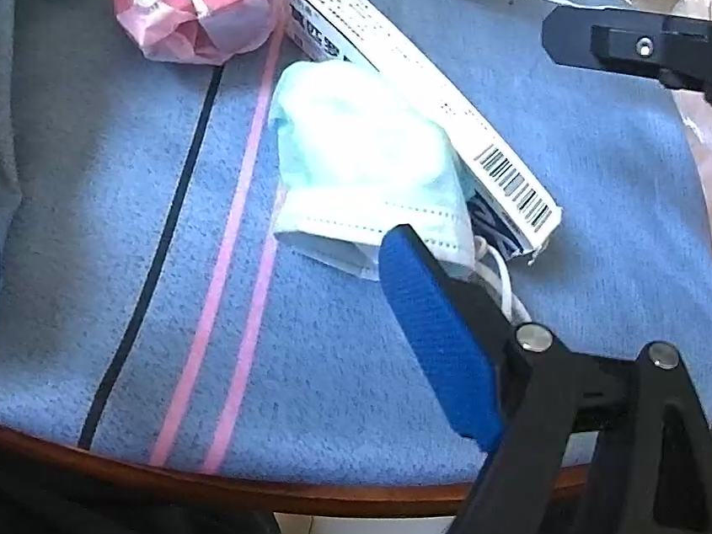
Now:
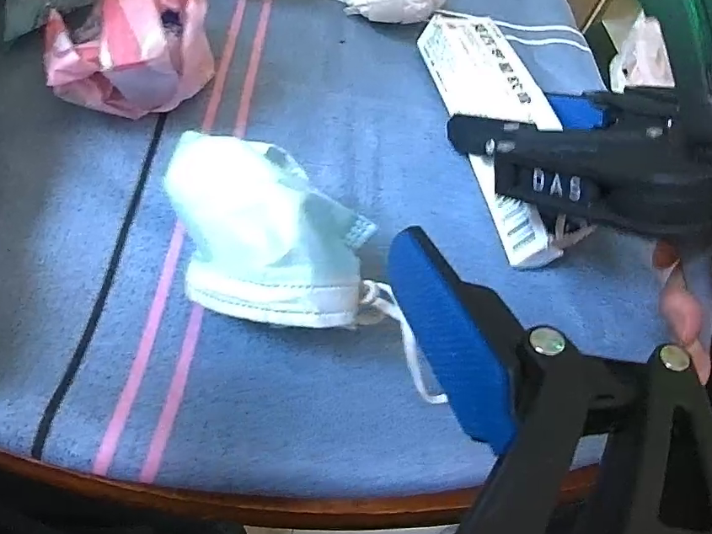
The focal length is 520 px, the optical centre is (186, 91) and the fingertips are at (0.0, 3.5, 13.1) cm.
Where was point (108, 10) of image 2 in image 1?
out of view
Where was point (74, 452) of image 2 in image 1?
[128, 441]
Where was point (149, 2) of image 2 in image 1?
out of view
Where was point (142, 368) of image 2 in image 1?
[204, 344]
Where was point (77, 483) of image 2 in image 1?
[129, 475]
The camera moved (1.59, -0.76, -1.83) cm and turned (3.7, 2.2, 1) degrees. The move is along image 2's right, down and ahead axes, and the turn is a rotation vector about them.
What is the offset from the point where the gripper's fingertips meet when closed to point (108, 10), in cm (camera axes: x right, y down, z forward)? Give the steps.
Same point in image 1: out of view, so can't triangulate
Estimated depth ≈ 20.1 cm
Right of the camera = (x - centre x) × depth / focal length = (108 - 186) × 20.1 / 520 = -3.0 cm
Down from the camera = (y - centre y) × depth / focal length = (10 - 91) × 20.1 / 520 = -3.1 cm
Offset = (right, down, depth) - fingertips = (-3.0, -3.1, 20.1) - (0.0, 3.5, 13.1) = (-3.0, -6.6, 7.0) cm
Between the fingers? no
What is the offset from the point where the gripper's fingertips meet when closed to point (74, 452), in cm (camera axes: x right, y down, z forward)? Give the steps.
Same point in image 1: (128, 441)
Lens distortion: too large to triangulate
Estimated depth ≈ 12.8 cm
Right of the camera ≈ -3.4 cm
Down from the camera ≈ 11.1 cm
Offset = (right, down, depth) - fingertips = (-3.4, 11.1, 12.8) - (0.0, 3.5, 13.1) = (-3.4, 7.6, -0.3) cm
Between the fingers? no
